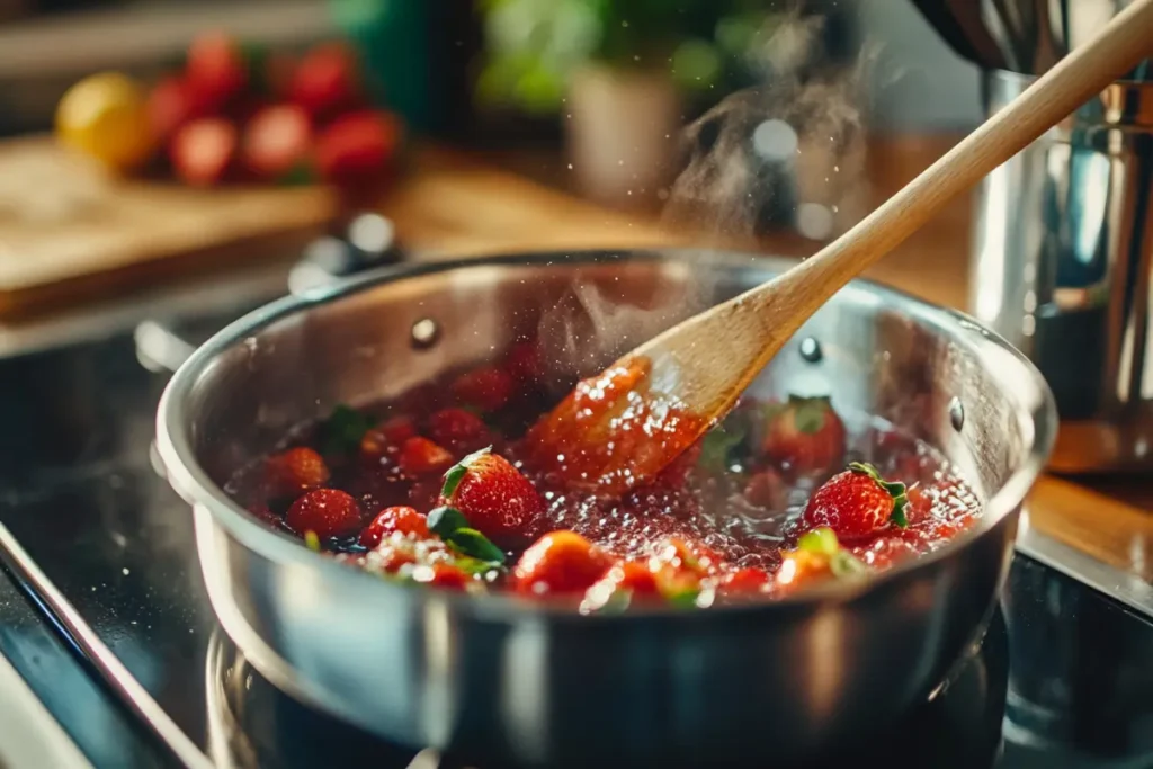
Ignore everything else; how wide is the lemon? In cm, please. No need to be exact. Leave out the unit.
5
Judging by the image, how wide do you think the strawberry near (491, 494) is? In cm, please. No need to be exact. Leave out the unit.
3
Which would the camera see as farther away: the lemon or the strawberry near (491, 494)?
lemon
